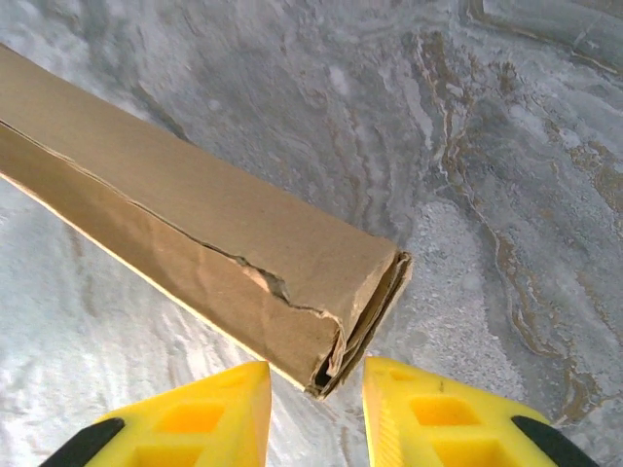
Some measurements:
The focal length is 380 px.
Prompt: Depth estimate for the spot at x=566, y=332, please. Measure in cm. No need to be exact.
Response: 25 cm

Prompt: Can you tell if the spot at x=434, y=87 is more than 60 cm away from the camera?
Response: no

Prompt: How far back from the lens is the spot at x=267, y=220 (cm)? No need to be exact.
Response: 11 cm

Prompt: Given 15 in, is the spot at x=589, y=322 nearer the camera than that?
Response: yes

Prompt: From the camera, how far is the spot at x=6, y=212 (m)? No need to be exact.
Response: 0.34 m

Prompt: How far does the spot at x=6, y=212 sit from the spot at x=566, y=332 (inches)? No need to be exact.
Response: 18 in

